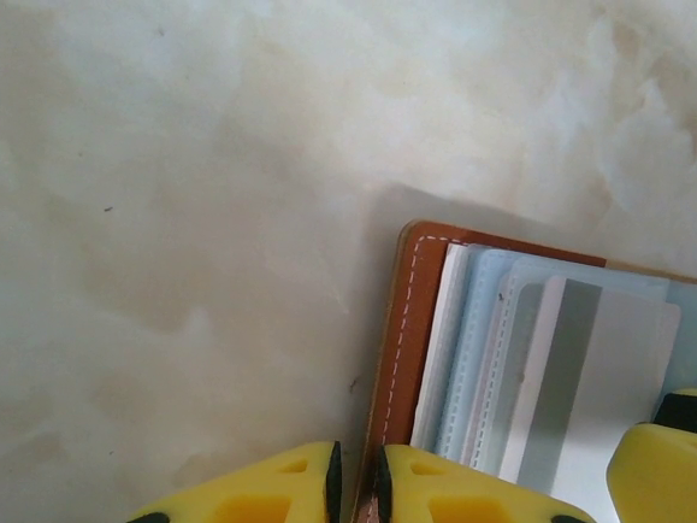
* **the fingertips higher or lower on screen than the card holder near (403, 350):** lower
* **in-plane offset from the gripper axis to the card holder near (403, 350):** right 0.8 cm; up 2.1 cm
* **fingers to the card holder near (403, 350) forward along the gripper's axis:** 1.0 cm
